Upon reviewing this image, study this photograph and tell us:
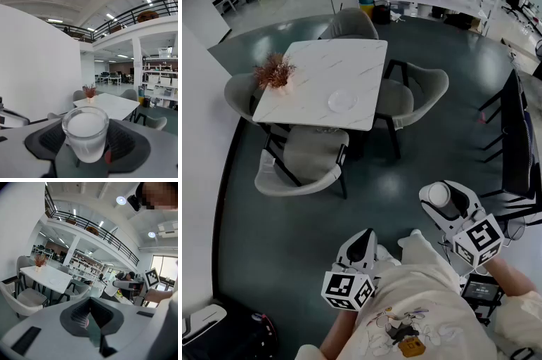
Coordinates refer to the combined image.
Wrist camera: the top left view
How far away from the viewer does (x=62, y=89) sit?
5.219 ft

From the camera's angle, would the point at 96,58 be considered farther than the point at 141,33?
Yes

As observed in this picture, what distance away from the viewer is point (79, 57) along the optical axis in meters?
1.917

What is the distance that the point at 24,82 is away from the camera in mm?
978

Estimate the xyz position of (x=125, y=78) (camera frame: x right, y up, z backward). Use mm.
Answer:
(3097, 838, -5879)

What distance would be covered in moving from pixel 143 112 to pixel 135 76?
121.8 cm

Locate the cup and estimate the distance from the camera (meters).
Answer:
[85, 131], 0.086 meters

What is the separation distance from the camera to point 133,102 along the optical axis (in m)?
0.941

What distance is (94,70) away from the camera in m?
5.528

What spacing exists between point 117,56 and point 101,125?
575.3cm

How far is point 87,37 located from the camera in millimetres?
3873

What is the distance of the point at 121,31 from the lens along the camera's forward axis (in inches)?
87.35

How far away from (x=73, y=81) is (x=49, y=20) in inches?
233.23

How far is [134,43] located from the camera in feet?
6.814

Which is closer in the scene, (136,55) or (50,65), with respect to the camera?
(50,65)

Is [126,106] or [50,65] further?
[50,65]

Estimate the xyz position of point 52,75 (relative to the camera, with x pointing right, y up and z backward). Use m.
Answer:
(-0.752, 0.274, -1.375)

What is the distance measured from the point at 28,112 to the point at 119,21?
4.699 metres
